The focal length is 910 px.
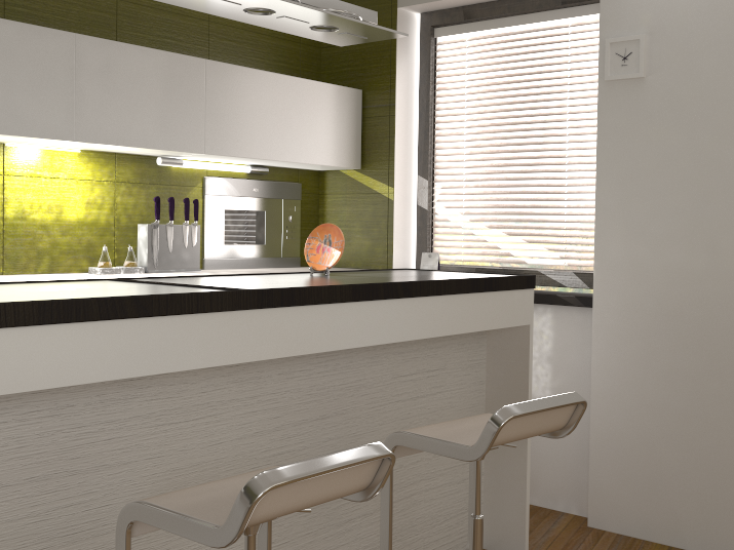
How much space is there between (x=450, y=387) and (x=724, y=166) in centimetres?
141

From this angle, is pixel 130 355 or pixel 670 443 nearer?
pixel 130 355

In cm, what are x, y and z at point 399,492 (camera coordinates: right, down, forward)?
(12, 79, 332)

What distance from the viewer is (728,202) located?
3549 mm

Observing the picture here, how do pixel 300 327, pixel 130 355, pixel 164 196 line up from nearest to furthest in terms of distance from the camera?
pixel 130 355 → pixel 300 327 → pixel 164 196

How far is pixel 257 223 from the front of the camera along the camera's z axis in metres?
4.87

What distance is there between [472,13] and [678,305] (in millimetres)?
1917

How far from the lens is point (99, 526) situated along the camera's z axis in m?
2.40

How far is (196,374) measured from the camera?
2612 mm

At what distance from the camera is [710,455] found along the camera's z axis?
11.9 feet

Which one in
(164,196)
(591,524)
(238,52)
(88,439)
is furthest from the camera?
(238,52)

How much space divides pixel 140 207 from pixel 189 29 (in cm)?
92

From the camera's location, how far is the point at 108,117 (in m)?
3.81

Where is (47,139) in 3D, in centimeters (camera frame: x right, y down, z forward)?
(-124, -53, 362)

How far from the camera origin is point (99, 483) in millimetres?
2396

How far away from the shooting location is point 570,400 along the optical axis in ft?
8.12

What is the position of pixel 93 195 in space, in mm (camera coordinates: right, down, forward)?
(-1219, -358, 4162)

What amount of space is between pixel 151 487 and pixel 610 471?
7.17 ft

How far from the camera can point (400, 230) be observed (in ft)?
16.1

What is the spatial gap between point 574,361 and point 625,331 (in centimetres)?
37

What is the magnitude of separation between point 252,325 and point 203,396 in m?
0.30

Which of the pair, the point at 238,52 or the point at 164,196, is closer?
the point at 164,196

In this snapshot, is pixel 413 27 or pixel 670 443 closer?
pixel 670 443
